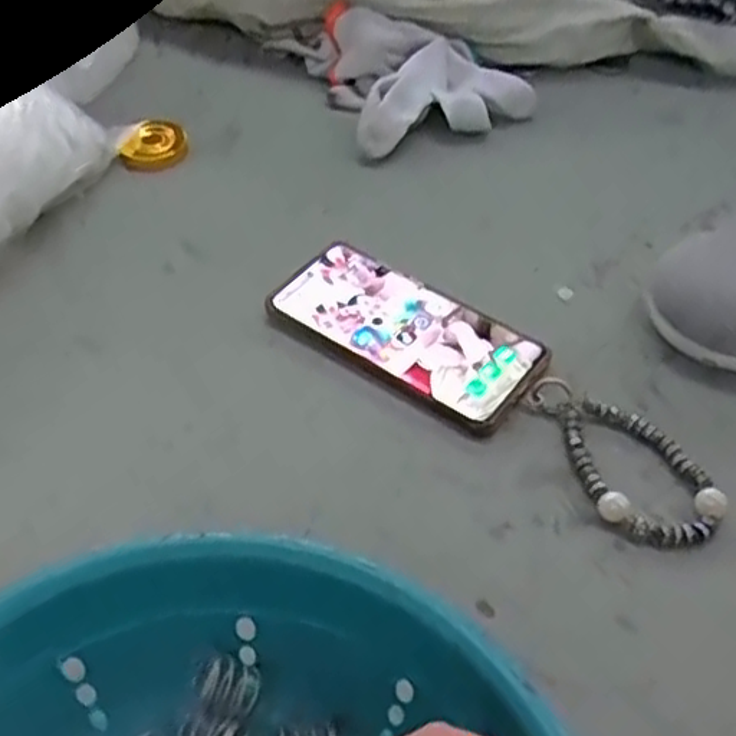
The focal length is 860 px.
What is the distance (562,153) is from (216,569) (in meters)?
0.460

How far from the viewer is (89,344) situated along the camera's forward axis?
530mm

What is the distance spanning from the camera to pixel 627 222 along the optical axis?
61.4 centimetres

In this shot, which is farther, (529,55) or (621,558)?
(529,55)

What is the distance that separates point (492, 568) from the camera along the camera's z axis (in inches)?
16.89

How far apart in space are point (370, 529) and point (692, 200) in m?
0.362

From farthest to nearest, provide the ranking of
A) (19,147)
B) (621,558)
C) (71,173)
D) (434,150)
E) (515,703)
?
(434,150) → (71,173) → (19,147) → (621,558) → (515,703)

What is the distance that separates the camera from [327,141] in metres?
0.669

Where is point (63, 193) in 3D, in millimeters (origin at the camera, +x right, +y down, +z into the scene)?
(-222, -127, 621)

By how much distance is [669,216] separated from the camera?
618 millimetres

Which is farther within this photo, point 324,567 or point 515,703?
point 324,567

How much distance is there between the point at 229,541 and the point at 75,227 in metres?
0.345

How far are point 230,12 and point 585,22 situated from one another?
31.2 centimetres

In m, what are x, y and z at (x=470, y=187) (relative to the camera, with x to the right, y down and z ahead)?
(0.078, -0.137, 0.652)

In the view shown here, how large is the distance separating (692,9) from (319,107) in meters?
0.340

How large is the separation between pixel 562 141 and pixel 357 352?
0.280 m

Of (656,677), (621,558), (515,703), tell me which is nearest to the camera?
(515,703)

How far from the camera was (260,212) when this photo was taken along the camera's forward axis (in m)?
0.616

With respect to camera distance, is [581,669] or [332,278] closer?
[581,669]

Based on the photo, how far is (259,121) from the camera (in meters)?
0.690

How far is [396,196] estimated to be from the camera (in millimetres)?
640

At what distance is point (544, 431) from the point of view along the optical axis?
0.492 m

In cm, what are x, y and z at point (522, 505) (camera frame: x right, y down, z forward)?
(8.1, 7.2, 45.4)
